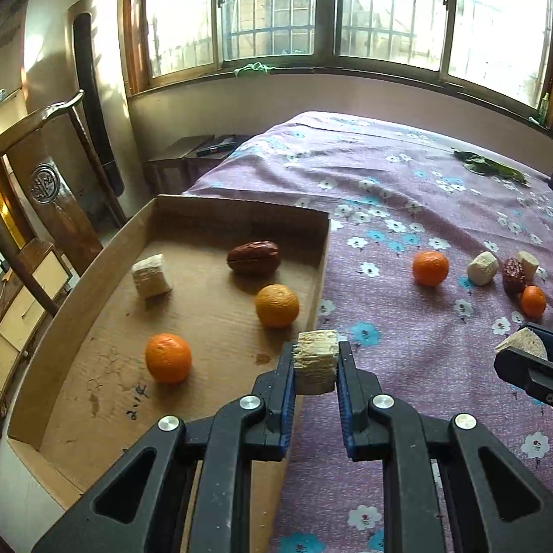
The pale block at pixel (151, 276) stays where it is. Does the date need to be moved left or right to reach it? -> Left.
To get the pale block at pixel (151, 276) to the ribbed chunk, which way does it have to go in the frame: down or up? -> Down.
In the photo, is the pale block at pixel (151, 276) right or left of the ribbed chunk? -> Left.
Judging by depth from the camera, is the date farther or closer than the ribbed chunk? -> Farther.
